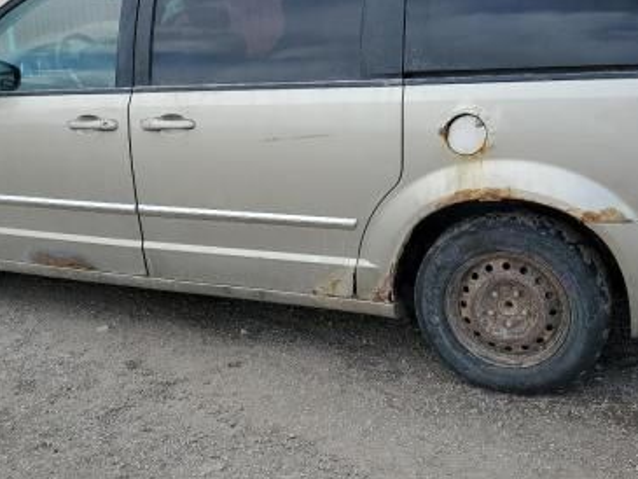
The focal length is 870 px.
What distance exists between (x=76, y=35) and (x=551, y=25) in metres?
2.17

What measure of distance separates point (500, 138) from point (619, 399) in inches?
44.9

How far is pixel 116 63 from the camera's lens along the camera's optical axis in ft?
12.6

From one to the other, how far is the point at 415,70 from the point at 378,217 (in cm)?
59

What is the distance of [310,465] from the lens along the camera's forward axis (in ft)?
10.0

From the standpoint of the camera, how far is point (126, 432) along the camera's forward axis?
3306 mm

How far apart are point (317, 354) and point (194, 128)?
1.15 meters

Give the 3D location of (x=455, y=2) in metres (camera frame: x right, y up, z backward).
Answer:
(0.51, 0.89, -3.27)

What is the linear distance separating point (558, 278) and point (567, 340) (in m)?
0.24

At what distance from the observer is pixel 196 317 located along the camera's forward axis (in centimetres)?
438

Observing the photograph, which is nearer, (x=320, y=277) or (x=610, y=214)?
(x=610, y=214)

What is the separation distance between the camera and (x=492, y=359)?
3464 mm

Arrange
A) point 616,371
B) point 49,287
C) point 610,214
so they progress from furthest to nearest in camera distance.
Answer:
1. point 49,287
2. point 616,371
3. point 610,214

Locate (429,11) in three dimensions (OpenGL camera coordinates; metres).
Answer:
(0.42, 0.87, -3.30)

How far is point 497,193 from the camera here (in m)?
3.20

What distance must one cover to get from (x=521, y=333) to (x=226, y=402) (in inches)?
47.3

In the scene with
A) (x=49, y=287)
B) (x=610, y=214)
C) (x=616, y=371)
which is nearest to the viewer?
(x=610, y=214)

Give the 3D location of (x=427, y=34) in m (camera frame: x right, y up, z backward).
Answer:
(0.41, 0.78, -3.29)

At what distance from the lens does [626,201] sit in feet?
10.0

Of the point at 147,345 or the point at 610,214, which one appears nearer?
the point at 610,214

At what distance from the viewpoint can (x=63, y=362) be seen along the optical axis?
393 centimetres

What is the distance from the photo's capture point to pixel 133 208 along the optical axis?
3899mm
